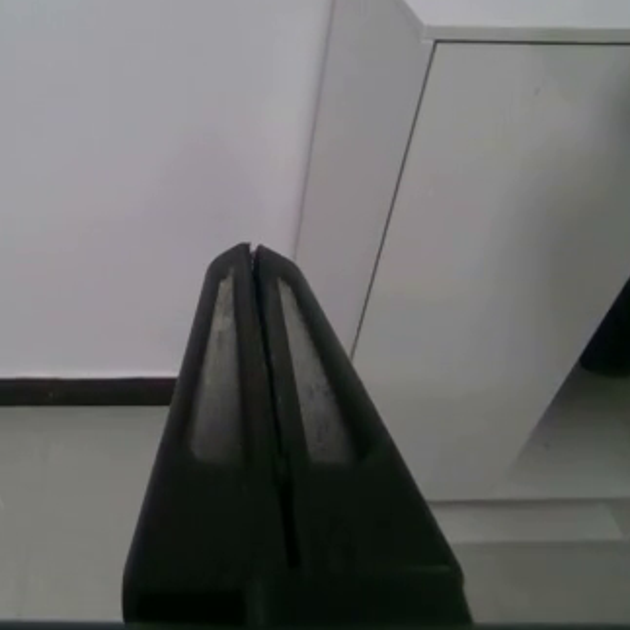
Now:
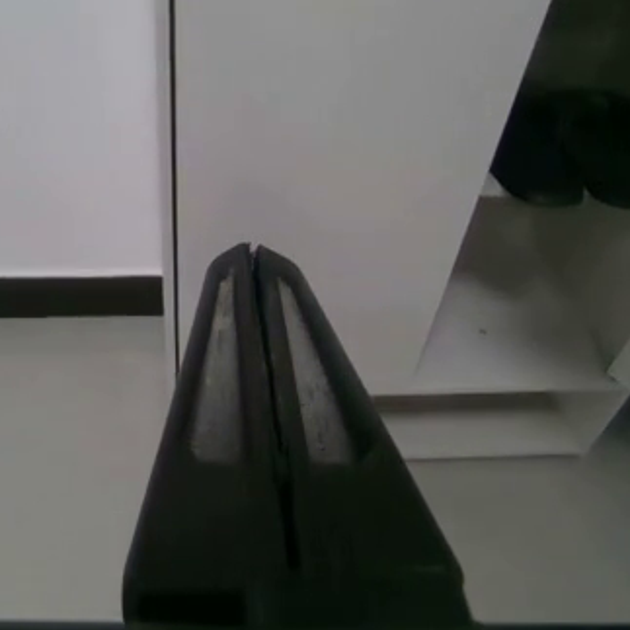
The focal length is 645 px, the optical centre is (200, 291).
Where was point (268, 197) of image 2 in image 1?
[416, 389]
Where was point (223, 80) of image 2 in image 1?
[402, 330]
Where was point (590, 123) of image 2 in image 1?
out of view
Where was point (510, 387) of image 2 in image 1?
[571, 495]
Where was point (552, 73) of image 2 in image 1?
hidden
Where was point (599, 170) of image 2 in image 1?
out of view
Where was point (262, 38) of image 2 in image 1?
[435, 307]
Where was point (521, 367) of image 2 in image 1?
[580, 477]
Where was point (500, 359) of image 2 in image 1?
[562, 470]
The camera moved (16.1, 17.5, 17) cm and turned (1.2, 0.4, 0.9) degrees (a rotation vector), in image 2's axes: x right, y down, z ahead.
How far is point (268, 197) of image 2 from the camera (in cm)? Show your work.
In image 1: (416, 389)
Lens distortion: small
Corrected for the turn = (416, 389) rotated by (-1.2, -0.4, -0.9) degrees = (413, 399)
Shift in y = 399 - 197 = 202 px
Pixels from centre = 399 - 291 = 108 px
Depth = (focal length * move down - pixels from centre * move ahead) / shift = (645 * 17.5 - 108 * 17) / 202 = (11287.5 - 1836) / 202 = 9451.5 / 202 = 46.8 cm
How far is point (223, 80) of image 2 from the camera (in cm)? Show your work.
In image 1: (402, 330)
Lens distortion: small
Corrected for the turn = (402, 330) rotated by (-1.2, -0.4, -0.9) degrees = (398, 340)
Shift in y = 340 - 80 = 260 px
Pixels from centre = 340 - 291 = 49 px
Depth = (focal length * move down - pixels from centre * move ahead) / shift = (645 * 17.5 - 49 * 17) / 260 = (11287.5 - 833) / 260 = 10454.5 / 260 = 40.2 cm
